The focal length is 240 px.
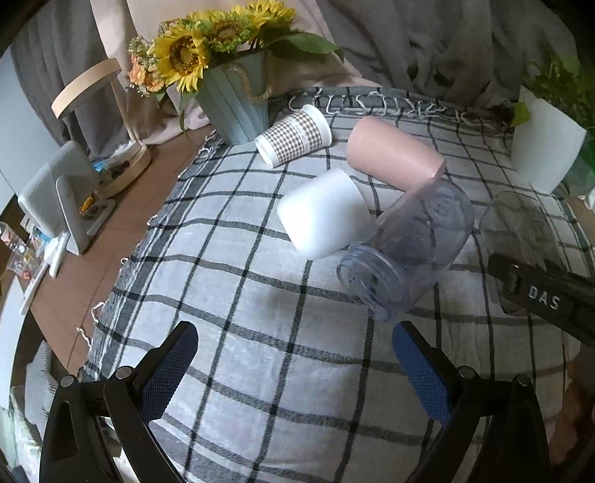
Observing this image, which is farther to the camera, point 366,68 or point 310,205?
point 366,68

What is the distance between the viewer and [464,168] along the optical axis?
0.277 m

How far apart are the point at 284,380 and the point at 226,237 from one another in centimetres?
16.3

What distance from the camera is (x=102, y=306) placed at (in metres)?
0.231

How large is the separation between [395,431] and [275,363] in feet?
0.354

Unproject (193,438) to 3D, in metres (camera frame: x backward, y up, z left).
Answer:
(-0.128, -0.160, 0.086)

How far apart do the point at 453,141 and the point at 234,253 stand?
1.325 ft

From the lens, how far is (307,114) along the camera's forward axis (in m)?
0.295

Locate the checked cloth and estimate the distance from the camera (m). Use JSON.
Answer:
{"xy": [259, 379], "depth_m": 0.159}

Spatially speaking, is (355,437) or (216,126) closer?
(355,437)

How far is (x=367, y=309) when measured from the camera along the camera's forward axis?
0.594ft

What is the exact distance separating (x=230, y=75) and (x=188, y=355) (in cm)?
36.5

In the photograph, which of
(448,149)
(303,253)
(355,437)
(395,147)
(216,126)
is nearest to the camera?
(355,437)

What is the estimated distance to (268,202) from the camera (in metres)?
0.279

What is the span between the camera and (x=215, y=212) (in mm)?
283

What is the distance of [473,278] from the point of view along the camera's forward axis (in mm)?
178

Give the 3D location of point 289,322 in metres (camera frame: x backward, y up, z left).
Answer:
(-0.187, -0.067, 0.006)

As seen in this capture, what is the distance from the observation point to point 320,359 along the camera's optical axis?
164 mm
